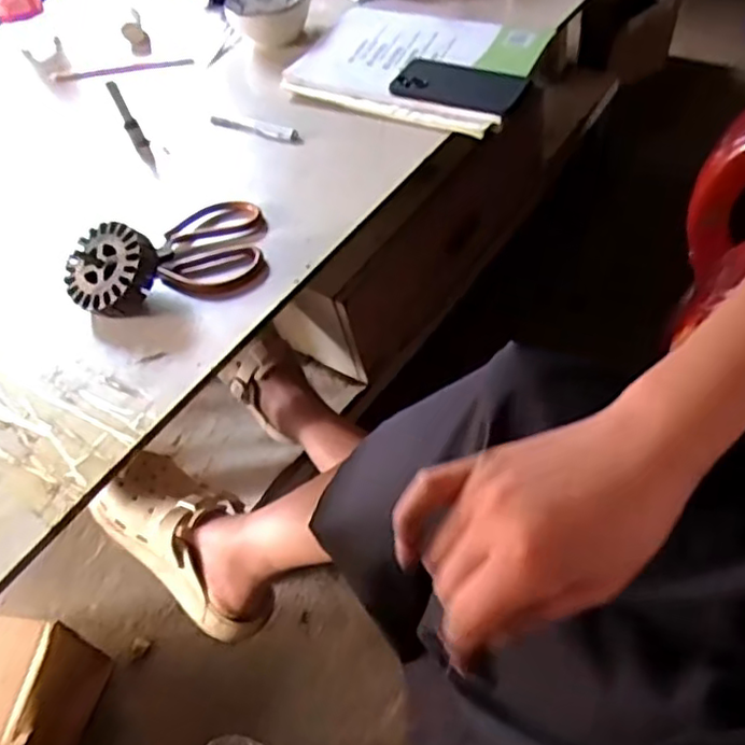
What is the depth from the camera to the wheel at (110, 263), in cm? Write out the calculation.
Edge pixels: (65, 268), (156, 268)
Real size parallel to the image plane ≈ 8.7 cm
Size in the image = 156 − 65 = 91 px
Focal length ≈ 700 px
Distance from the camera = focal length × real size / size in the image = 700 × 8.7 / 91 = 66.9 cm
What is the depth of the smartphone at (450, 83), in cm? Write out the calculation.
Edge pixels: (396, 76), (521, 99)
Real size parallel to the image plane ≈ 15.0 cm
Size in the image = √((521 − 396)² + (99 − 76)²) = 127 px
Distance from the camera = focal length × real size / size in the image = 700 × 15.0 / 127 = 82.7 cm
